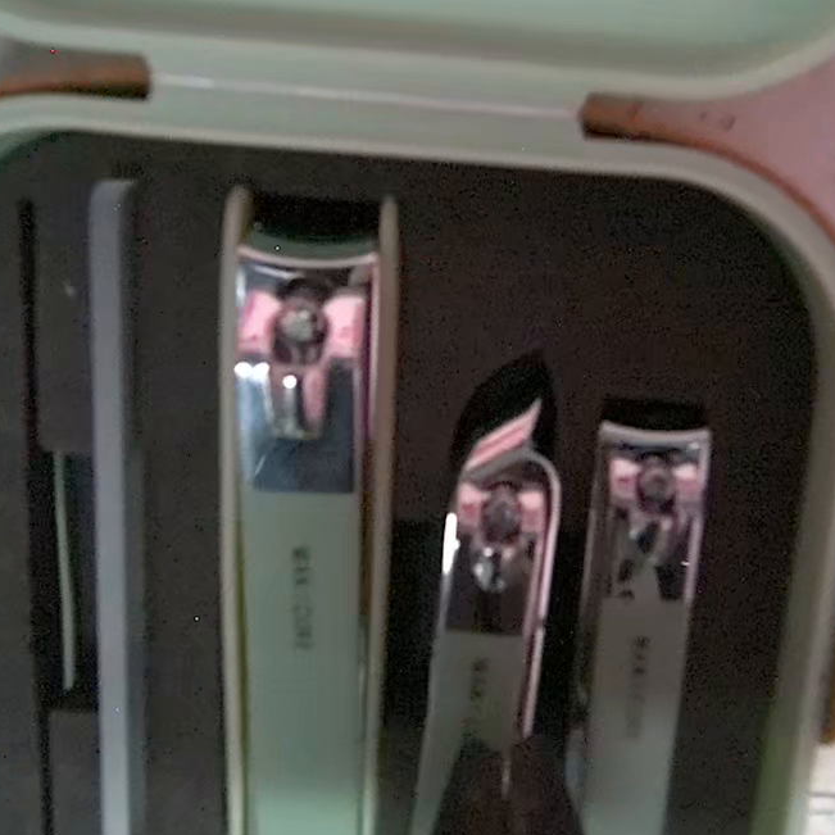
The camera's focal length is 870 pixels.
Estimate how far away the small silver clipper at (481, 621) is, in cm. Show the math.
True span ≈ 1.2 cm
Edge pixels: (438, 616), (541, 628)
Apparent span = sqrt((541 - 438)^2 + (628 - 616)^2) = 104 px
Distance = focal length * true span / apparent span = 870 * 1.2 / 104 = 10.0 cm
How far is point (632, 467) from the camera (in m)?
0.095
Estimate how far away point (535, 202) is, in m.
0.090
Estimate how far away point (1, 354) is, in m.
0.093
